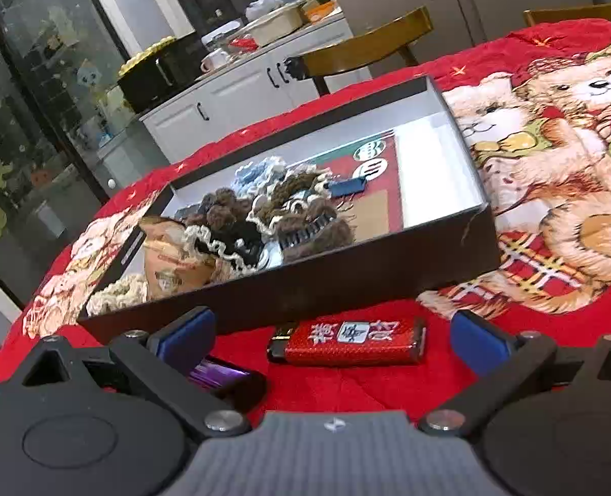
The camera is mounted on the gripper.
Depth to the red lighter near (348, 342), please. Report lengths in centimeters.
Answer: Estimated at 17.5cm.
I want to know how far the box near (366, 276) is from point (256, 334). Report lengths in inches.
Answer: The distance is about 3.2in.
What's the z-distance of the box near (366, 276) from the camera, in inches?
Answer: I'd say 7.2in.
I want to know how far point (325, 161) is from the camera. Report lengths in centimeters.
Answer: 33.9cm.
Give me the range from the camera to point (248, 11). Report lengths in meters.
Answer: I'd say 1.564m.
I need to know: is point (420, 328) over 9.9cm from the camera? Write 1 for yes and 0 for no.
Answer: 1
